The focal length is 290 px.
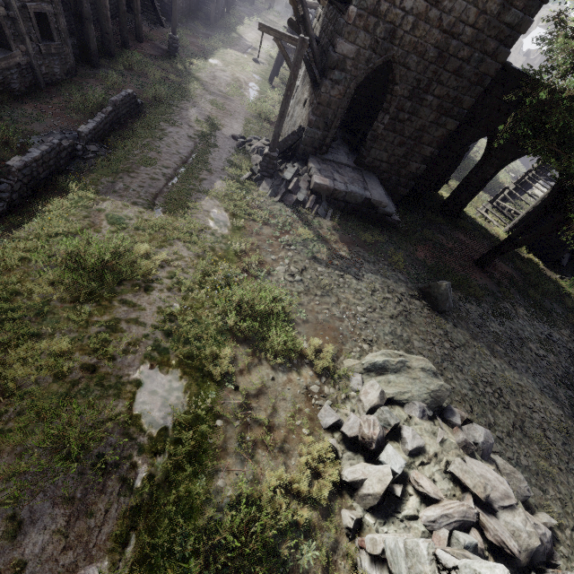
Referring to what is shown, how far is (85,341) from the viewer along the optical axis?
507 centimetres

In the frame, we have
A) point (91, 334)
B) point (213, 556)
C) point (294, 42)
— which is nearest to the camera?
point (213, 556)

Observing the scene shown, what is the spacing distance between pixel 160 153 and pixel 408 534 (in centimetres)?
1226

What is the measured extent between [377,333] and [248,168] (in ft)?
28.6

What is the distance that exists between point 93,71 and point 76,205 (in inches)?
449

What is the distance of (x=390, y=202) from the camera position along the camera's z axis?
13000 mm

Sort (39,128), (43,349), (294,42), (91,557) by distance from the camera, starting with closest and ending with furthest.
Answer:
(91,557) < (43,349) < (294,42) < (39,128)

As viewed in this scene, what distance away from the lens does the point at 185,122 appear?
13016mm

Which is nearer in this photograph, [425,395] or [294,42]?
[425,395]

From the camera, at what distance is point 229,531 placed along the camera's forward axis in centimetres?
371

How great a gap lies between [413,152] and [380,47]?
4.45 metres

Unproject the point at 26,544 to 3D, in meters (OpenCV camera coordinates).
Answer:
(-2.97, 2.94, 3.27)

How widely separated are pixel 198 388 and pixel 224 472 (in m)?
1.41

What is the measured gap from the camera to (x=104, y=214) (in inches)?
291

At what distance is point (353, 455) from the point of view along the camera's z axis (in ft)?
17.2

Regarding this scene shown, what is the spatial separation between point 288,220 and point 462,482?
8.54 metres

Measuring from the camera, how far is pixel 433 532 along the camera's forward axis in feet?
14.9

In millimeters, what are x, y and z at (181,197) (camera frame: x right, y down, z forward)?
(-3331, -2820, 9070)

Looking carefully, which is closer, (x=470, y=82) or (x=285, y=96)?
(x=285, y=96)

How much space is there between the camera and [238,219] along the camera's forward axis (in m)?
9.30

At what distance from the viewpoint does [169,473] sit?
4184 mm

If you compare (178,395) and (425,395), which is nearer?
(178,395)

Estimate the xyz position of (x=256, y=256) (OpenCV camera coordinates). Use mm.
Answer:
(-860, -860, 8211)
